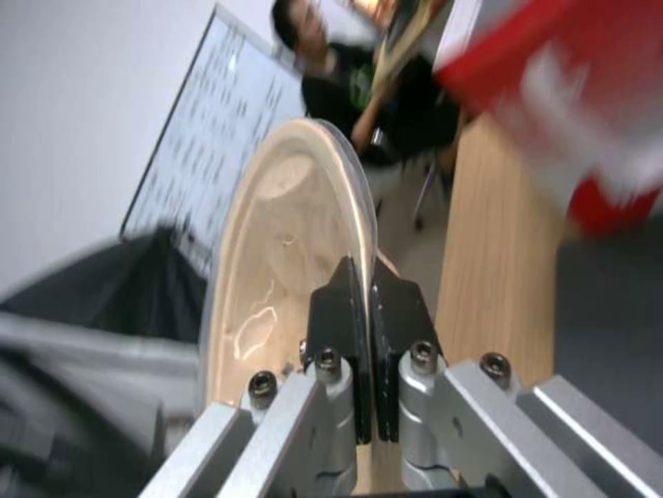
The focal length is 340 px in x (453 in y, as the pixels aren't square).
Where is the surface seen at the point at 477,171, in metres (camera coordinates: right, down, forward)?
(0.293, -0.118, 0.668)

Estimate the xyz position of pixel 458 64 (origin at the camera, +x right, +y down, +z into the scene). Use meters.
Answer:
(0.148, -0.161, 0.388)

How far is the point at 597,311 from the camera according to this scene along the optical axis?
1.314 ft

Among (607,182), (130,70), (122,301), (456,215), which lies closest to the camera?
(607,182)

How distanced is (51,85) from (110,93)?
0.291 meters

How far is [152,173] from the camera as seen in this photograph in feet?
6.893

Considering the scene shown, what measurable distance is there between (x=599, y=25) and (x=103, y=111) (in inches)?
95.88

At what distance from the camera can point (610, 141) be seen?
343 mm

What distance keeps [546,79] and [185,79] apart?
2388 millimetres

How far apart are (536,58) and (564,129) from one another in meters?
0.079

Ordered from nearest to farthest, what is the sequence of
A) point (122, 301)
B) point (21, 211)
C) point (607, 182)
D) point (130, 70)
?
point (607, 182) < point (122, 301) < point (21, 211) < point (130, 70)

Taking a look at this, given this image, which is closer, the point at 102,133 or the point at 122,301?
the point at 122,301

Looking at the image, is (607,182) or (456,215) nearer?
(607,182)

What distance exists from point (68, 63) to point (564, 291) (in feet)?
8.461

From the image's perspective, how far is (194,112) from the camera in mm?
2255

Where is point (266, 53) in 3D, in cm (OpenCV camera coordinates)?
(-48.4, -111.1, 253.3)

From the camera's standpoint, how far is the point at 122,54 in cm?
211.7

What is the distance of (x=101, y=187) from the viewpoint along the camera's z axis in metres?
1.988

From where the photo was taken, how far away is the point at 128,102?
2.102 meters

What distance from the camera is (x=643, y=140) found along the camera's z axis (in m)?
0.328

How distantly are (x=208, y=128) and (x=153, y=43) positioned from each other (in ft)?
1.727

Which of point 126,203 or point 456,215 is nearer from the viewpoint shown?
point 456,215

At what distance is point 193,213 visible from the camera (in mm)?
2204
